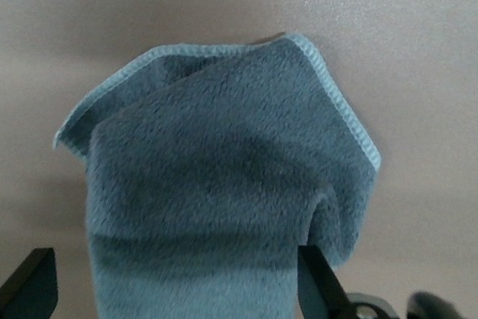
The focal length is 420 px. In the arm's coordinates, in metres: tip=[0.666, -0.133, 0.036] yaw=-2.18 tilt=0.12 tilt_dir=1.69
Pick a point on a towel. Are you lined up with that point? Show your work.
Towel: pixel (217, 196)
Where the gripper would land: (179, 245)
Error right in the picture ≈ 0.015 m
Error up in the picture ≈ 0.018 m
Picture right, in the arm's axes = (cos(yaw), sin(yaw)) = (cos(-2.18), sin(-2.18)) = (-0.572, -0.820)
Picture up, in the arm's axes = (-sin(yaw), cos(yaw)) = (0.820, -0.572)
Move = error right × picture right + error up × picture up = 0.015 × (-0.572, -0.820) + 0.018 × (0.820, -0.572) = (0.006, -0.023) m
Target = tip + move = (0.666, -0.133) + (0.006, -0.023) = (0.672, -0.156) m
Length of the move = √(0.006² + (-0.023)²) = 0.024 m
Lined up (within 0.02 m)? 0.024 ≥ 0.02, so no
